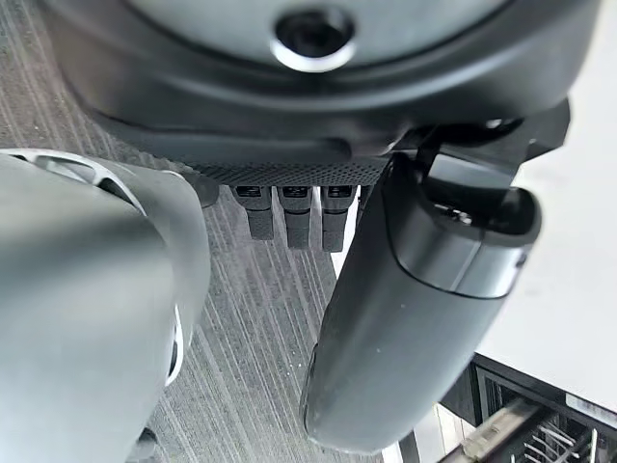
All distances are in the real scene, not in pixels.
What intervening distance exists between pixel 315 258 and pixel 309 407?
57.8 centimetres

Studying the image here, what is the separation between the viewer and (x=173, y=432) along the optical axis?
601mm

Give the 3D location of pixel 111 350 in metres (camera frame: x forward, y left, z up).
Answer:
(0.105, 0.076, -0.039)

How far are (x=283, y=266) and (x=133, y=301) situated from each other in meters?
0.51

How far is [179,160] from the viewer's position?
71mm

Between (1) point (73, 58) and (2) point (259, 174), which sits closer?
(1) point (73, 58)

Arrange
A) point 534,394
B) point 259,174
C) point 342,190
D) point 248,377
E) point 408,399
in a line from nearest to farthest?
point 408,399, point 259,174, point 342,190, point 534,394, point 248,377

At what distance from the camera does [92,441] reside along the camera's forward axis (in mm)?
96

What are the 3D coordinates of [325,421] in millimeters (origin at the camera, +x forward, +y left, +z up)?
(80, -1, -49)

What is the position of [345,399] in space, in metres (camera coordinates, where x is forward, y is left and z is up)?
(0.072, -0.006, -0.039)

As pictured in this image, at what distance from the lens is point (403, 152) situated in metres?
0.06

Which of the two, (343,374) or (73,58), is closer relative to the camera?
(73,58)

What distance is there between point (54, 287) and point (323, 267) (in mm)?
596

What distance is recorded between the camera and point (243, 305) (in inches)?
24.05

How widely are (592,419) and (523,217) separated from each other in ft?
1.23

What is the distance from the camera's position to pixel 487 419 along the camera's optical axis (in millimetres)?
413

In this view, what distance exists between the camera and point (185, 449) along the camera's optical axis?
2.032 feet

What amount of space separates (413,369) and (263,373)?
0.68m

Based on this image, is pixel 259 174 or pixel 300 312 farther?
pixel 300 312

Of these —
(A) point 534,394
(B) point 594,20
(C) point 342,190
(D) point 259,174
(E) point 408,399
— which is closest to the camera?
(B) point 594,20

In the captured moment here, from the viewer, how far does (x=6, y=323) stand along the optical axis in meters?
0.07

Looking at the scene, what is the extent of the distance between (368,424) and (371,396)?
0.01 meters

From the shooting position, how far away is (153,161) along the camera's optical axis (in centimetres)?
50.0
